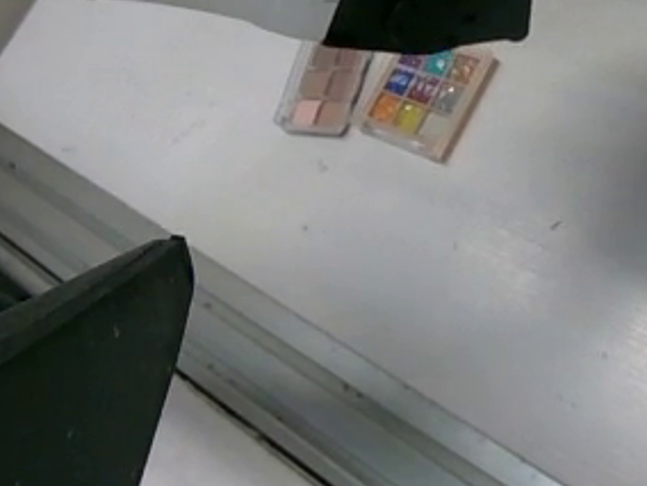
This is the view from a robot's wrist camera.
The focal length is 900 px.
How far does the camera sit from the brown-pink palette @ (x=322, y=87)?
around 57.3 centimeters
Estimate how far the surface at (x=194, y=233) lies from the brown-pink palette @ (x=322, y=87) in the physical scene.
around 12.6 centimeters
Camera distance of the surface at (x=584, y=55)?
around 47.4 centimeters
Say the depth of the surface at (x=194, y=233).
around 60.2 centimeters
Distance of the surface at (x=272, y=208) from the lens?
around 57.0 centimeters
